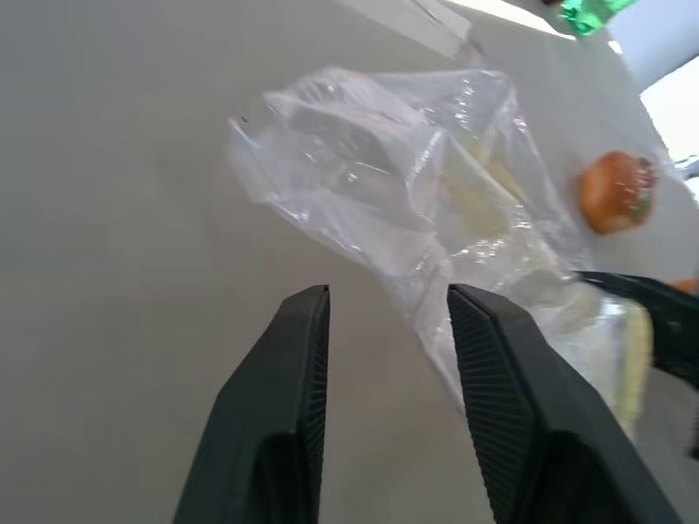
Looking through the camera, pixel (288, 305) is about 83mm away.
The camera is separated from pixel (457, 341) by 93mm.
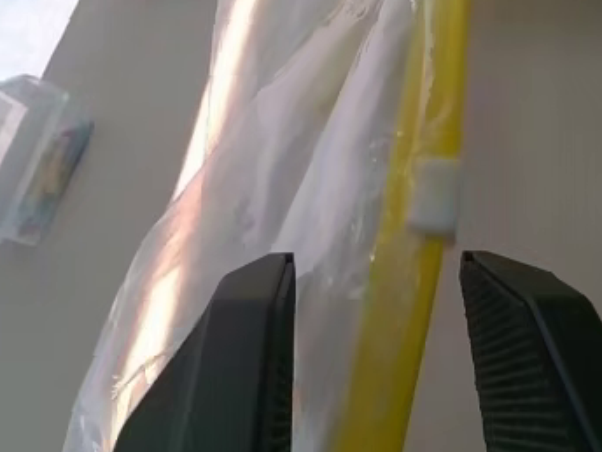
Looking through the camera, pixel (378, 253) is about 105mm away.
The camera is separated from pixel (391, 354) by 95mm.
